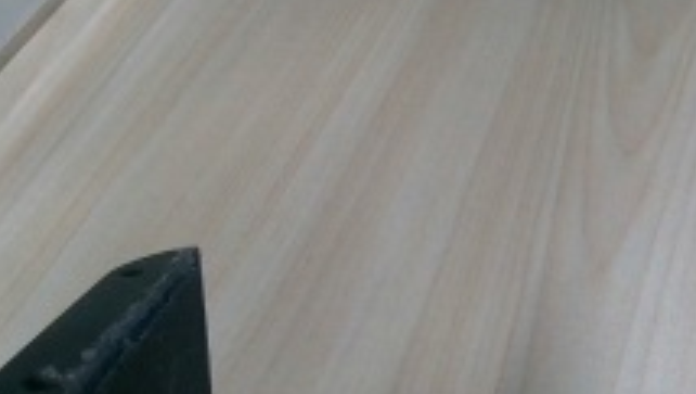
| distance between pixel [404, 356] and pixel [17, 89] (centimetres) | 13 |
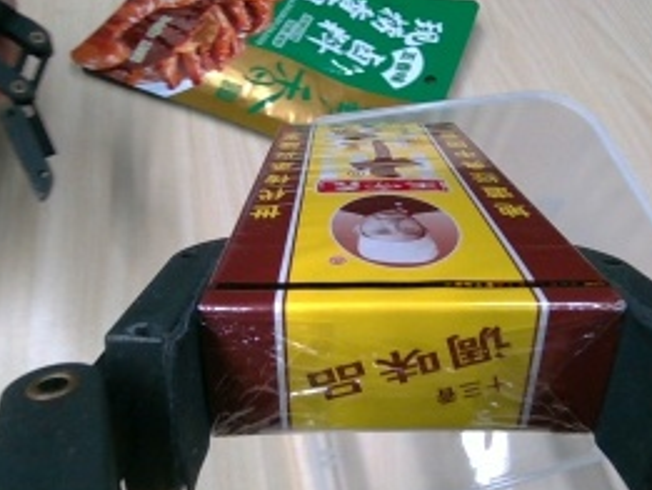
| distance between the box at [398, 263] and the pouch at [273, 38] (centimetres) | 30 |
